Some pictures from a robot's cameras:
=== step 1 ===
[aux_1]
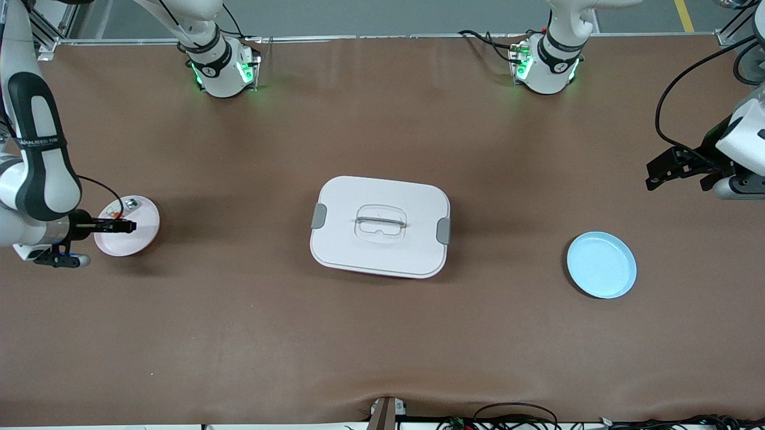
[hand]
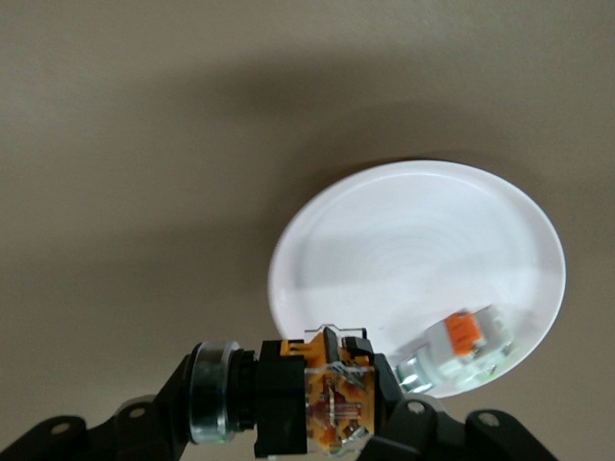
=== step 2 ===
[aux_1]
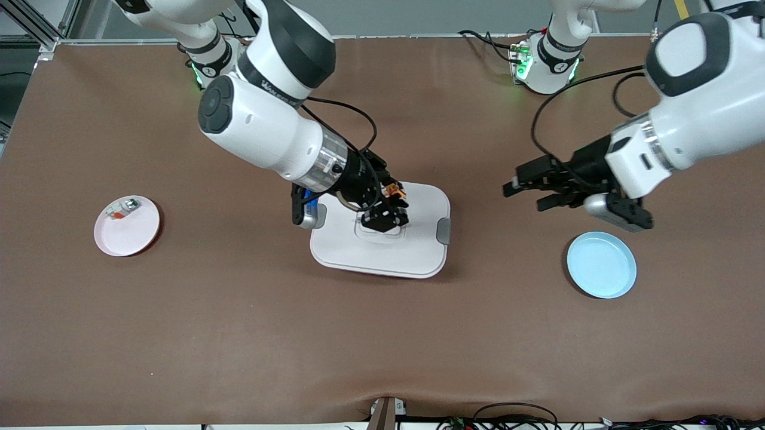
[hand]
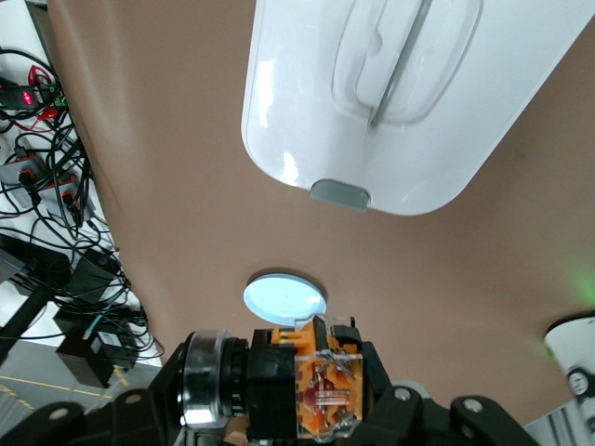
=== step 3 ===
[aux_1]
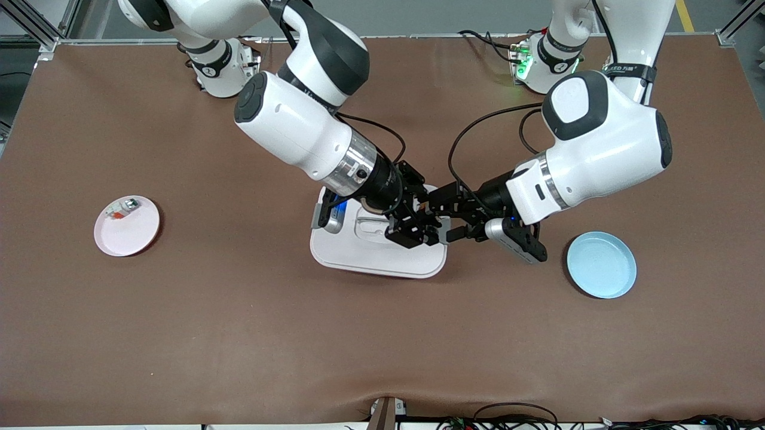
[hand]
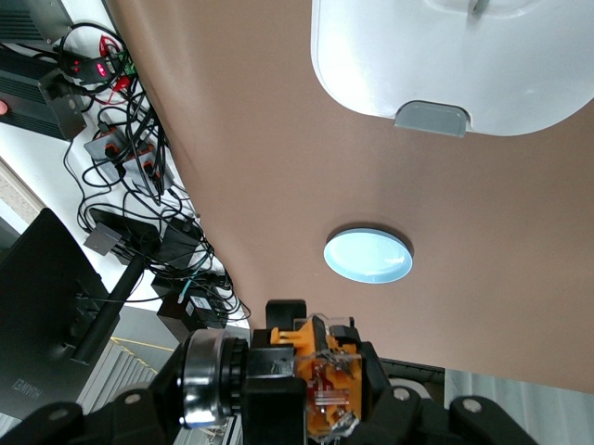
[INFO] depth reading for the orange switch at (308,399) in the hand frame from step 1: 12.7 cm
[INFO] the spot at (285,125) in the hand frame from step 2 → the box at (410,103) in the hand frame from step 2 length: 11.4 cm
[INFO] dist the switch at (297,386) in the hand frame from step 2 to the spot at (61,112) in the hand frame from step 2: 61.5 cm
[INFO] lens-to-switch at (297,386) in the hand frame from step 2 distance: 12.6 cm
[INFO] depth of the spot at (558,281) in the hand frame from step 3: 69.6 cm
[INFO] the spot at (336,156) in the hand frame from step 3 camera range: 58.5 cm
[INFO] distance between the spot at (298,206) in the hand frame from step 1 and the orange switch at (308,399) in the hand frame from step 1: 13.6 cm
